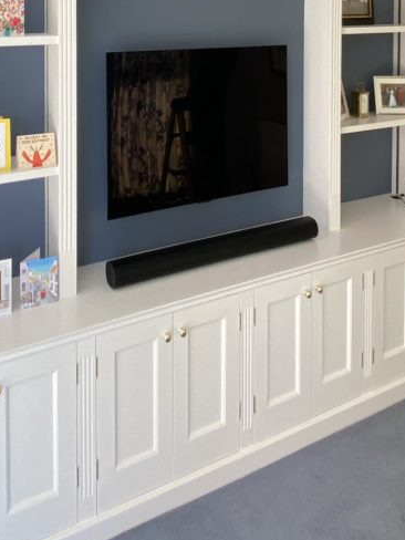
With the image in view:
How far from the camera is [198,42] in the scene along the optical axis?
298 cm

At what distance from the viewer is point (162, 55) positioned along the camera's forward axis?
107 inches

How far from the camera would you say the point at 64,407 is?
238 centimetres

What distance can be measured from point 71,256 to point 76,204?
21 centimetres

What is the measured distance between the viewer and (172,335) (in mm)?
2609

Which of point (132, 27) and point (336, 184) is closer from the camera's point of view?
point (132, 27)

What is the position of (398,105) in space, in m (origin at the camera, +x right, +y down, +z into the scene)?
(0.99, -0.83, 3.68)

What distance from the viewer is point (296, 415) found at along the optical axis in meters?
3.11

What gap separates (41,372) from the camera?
2.31m

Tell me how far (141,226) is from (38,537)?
47.9 inches

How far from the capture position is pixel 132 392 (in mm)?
2560

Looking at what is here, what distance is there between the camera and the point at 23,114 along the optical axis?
8.39ft

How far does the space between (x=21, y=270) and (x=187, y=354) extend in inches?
26.2

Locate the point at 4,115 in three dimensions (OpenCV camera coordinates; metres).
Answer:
(-0.71, -0.55, 2.53)

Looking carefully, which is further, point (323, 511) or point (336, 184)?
point (336, 184)

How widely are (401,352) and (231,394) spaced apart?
1023mm

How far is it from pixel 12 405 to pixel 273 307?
1103mm

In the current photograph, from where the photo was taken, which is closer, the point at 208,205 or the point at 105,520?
the point at 105,520

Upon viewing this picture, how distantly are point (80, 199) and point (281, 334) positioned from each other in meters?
0.96

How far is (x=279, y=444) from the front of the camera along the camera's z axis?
305cm

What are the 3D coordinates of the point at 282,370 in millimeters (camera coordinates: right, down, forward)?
(317, 394, 3021)
